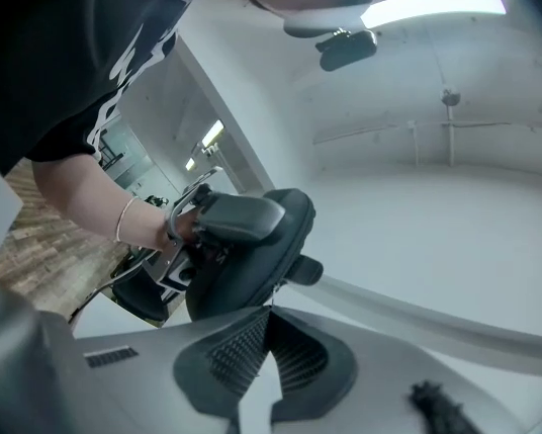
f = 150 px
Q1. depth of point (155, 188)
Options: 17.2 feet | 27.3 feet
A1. 17.2 feet

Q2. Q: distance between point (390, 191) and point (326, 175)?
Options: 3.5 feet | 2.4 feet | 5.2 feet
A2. 3.5 feet

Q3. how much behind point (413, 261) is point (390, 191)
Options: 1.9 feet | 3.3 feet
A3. 1.9 feet

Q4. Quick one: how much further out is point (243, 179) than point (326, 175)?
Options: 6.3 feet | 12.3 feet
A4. 6.3 feet

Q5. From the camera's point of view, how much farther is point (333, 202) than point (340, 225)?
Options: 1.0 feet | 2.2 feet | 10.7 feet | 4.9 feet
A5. 1.0 feet

